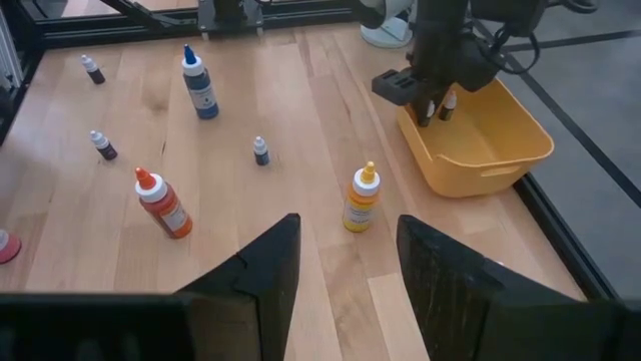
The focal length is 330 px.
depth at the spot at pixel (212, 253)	386 mm
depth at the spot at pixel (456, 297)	68 mm
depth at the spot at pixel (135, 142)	480 mm
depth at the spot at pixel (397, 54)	625 mm
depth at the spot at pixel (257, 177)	450 mm
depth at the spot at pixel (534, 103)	1800 mm
